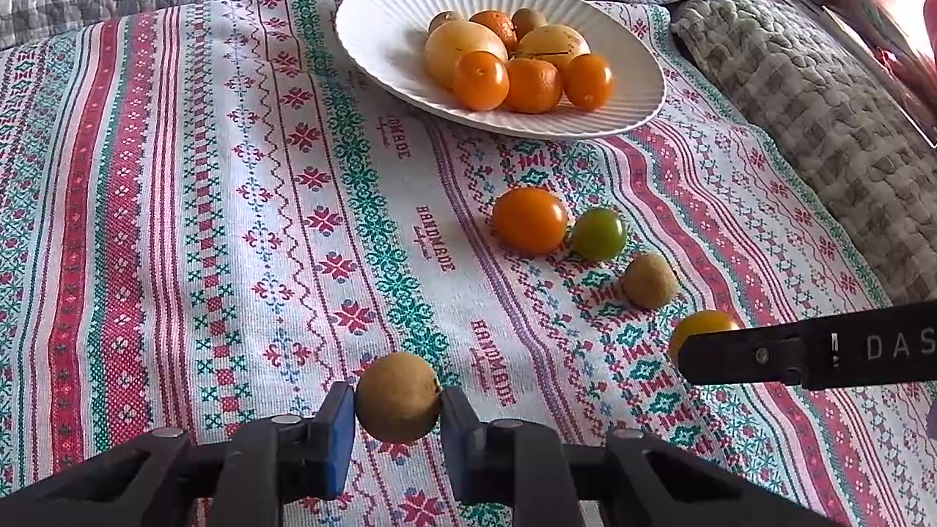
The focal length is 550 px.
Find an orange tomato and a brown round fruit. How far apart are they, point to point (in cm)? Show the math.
Orange tomato: pixel (531, 218), depth ≈ 24.4 cm
Brown round fruit: pixel (397, 406), depth ≈ 14.6 cm
Offset across the image ≈ 8.7 cm
Depth offset = 24.4 − 14.6 = 9.8 cm
Distance = √(offset across the image² + depth offset²) = √(8.7² + 9.8²) = 13.1 cm
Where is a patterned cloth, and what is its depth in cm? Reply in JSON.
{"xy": [100, 234], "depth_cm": 23.0}
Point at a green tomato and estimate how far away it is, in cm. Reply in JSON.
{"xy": [597, 237], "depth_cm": 24.8}
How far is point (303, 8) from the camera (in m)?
0.366
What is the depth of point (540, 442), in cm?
9.6
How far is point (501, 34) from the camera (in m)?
0.325
